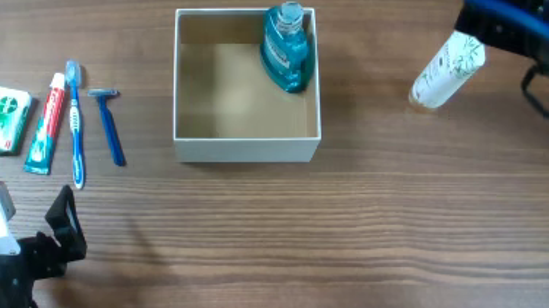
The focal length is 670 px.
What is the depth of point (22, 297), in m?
0.678
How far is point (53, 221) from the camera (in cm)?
71.4
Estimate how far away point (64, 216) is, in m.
0.712
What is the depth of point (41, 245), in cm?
70.0
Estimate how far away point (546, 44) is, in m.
0.488
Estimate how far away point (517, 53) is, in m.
0.564
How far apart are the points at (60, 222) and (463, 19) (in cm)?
45.0
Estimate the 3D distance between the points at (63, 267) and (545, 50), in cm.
51.5
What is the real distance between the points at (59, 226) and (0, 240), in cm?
6.2
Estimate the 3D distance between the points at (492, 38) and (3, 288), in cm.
49.0
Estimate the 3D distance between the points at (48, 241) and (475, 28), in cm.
46.9
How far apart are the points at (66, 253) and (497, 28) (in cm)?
49.4
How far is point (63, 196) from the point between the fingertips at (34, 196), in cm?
6.1
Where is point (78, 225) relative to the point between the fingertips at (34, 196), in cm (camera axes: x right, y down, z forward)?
6.0, 3.0, -3.6
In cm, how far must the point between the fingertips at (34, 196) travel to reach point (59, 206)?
8.0
